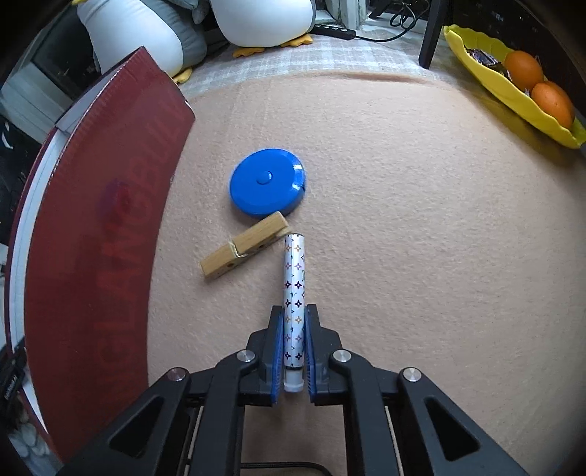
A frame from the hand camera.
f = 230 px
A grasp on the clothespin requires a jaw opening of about 1.5cm.
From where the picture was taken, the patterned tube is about 11.4cm away.
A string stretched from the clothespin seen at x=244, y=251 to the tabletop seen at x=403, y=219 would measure 10.0cm.
